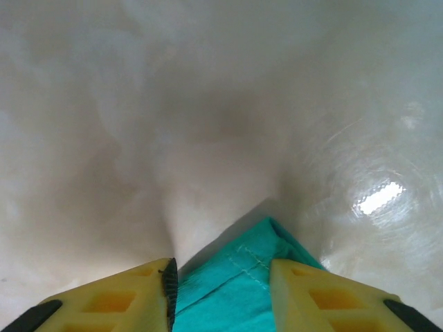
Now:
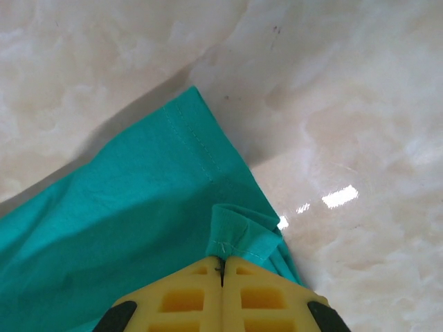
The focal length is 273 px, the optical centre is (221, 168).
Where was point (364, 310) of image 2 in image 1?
out of view
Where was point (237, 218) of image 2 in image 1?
moved
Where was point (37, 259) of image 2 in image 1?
out of view
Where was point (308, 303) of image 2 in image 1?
on the gripper
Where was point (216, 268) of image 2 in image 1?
on the gripper
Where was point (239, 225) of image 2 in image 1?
moved
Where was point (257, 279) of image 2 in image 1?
on the gripper
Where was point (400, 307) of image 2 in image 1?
out of view
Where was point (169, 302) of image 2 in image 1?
on the gripper
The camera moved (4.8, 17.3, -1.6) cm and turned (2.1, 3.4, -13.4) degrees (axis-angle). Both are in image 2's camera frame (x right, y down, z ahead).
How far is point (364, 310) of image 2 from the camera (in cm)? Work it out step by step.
Same point in image 1: out of view, so can't triangulate
Estimated depth: about 17.7 cm
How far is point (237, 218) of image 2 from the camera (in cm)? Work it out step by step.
Same point in image 1: it moved, so can't triangulate
Estimated depth: about 11.2 cm
